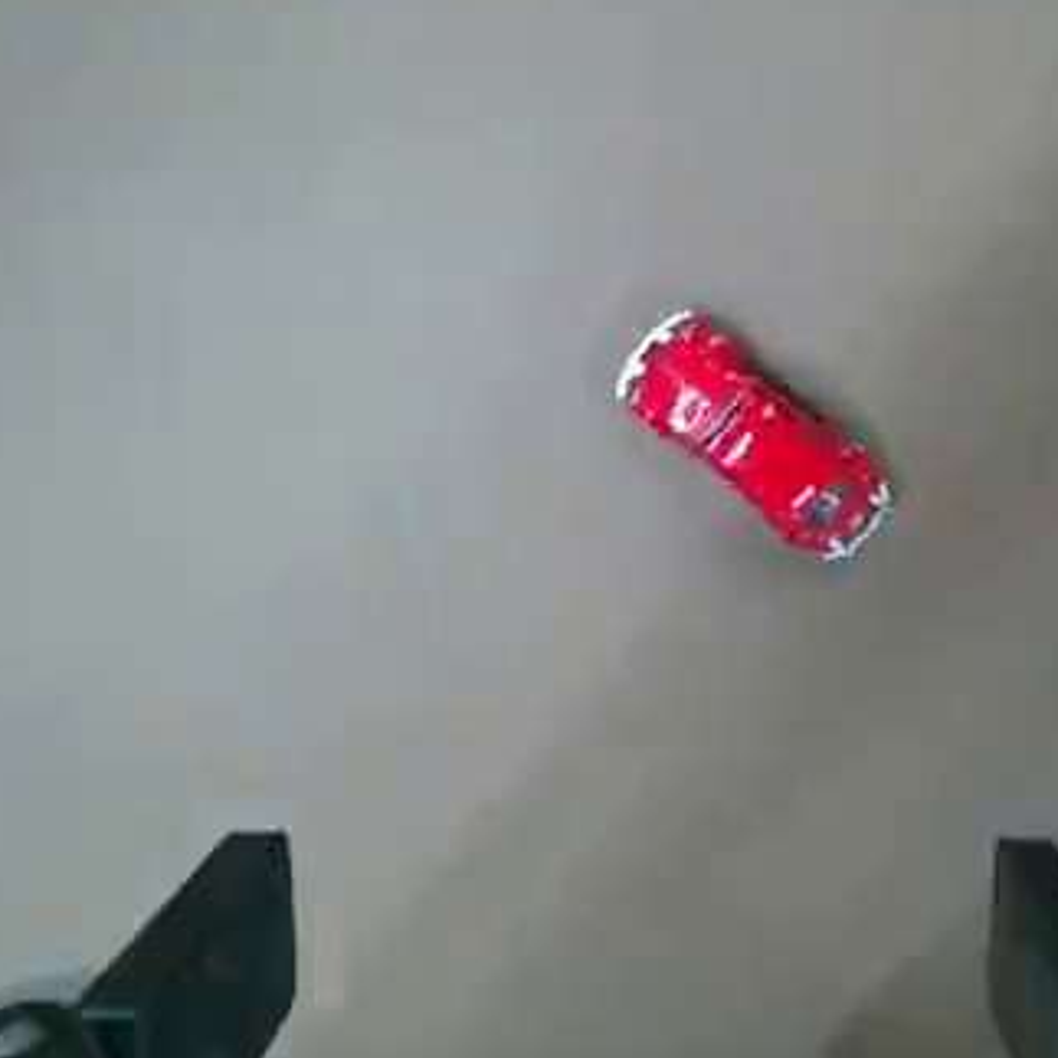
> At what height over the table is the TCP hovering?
36.1 cm.
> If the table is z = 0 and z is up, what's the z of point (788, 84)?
0.0 cm.
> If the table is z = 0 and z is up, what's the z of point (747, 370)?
2.0 cm.
